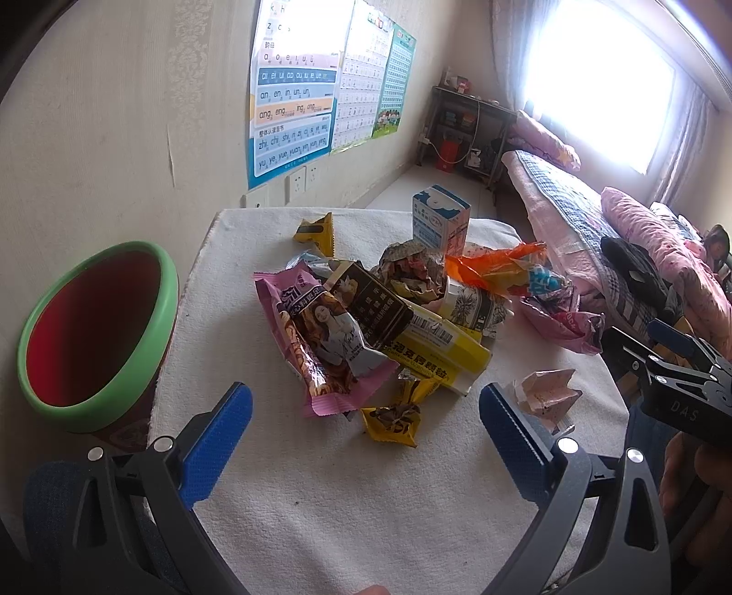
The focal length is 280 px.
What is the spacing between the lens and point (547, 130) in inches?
58.10

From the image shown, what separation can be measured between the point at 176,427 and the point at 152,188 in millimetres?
375

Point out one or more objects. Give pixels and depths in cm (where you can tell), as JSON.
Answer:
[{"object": "cloth-covered table", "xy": [320, 504], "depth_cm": 15.8}, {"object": "blue-and-white milk carton", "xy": [440, 220], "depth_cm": 25.7}, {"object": "green-rimmed red bin", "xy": [92, 325]}, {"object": "white towel-covered table", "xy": [348, 494], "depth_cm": 16.6}]

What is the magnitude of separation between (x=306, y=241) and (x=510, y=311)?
0.832 feet

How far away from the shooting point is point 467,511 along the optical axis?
164 mm

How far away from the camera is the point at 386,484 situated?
0.576 ft

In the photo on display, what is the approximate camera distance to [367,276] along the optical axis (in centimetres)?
22.8

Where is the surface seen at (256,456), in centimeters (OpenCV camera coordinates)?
(-7.9, 10.7, 17.2)

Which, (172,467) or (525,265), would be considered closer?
(172,467)

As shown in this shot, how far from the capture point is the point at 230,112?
0.387 meters

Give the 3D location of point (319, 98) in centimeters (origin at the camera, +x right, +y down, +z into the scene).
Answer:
(-13.0, -58.5, 61.3)

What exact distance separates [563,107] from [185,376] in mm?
2919

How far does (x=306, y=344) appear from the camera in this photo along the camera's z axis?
19.9cm

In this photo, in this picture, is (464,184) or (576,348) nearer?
(576,348)

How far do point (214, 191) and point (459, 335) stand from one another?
20.17 inches

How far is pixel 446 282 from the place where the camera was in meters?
0.258

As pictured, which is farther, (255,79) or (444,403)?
(255,79)

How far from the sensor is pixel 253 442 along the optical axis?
17.9 centimetres
